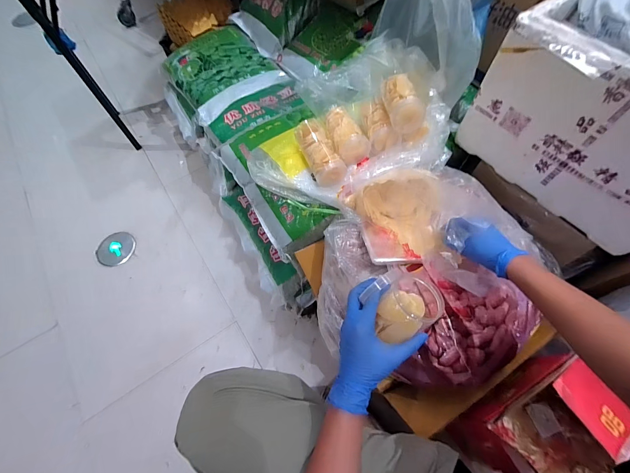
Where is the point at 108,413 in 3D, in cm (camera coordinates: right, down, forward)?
(-69.1, 59.3, 96.0)

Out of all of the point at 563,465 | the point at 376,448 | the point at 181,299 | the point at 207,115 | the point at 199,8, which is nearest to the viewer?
the point at 376,448

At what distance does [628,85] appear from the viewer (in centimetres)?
44.6

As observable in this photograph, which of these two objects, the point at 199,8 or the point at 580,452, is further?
the point at 199,8

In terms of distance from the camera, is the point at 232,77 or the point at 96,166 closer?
the point at 232,77

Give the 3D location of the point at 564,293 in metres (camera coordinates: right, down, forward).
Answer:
(0.331, 0.076, 0.381)

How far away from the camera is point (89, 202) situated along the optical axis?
4.393 feet

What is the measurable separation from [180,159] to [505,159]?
138.7 centimetres

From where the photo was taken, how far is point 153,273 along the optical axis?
3.966 ft

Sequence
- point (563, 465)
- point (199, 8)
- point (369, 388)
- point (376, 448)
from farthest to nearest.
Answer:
point (199, 8) → point (563, 465) → point (376, 448) → point (369, 388)

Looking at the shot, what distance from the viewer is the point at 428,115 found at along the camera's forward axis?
0.687 meters

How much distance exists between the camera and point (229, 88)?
1003 mm

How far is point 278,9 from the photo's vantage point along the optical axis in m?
1.027

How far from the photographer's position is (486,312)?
508mm

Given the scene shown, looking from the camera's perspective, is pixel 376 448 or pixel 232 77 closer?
pixel 376 448

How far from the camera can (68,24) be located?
1673 mm

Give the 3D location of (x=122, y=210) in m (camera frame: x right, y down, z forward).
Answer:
(-0.884, -0.118, 1.319)

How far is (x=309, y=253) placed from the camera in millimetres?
748

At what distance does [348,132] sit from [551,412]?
0.743 meters

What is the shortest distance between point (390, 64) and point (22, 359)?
4.844 feet

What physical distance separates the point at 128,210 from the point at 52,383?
0.711 metres

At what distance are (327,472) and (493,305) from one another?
38.9 cm

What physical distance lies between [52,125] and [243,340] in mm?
1400
